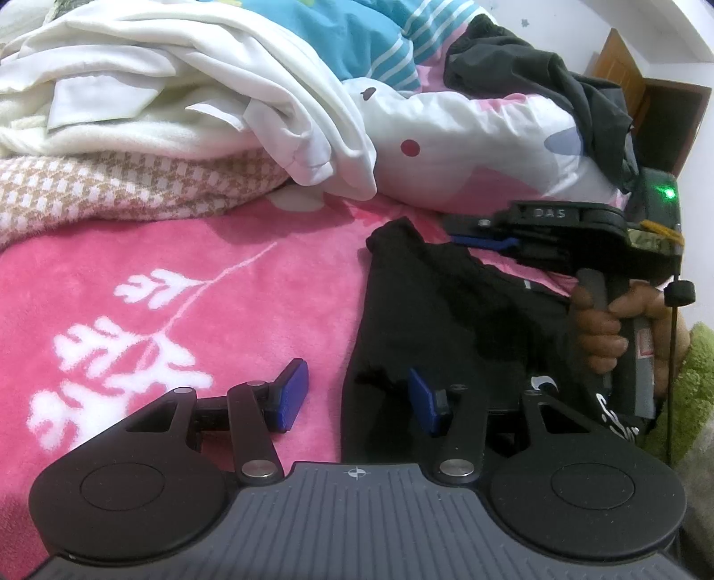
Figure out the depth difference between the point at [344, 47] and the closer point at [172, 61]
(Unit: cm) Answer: around 20.2 centimeters
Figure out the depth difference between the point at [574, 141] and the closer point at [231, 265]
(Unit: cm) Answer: around 12.2 centimeters
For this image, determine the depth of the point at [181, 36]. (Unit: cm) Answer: around 14.1 centimeters
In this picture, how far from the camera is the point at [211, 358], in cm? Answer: around 13.0 centimeters
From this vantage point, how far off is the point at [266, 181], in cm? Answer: around 23.9 centimeters
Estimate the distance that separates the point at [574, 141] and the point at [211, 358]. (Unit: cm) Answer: around 42.5 centimeters
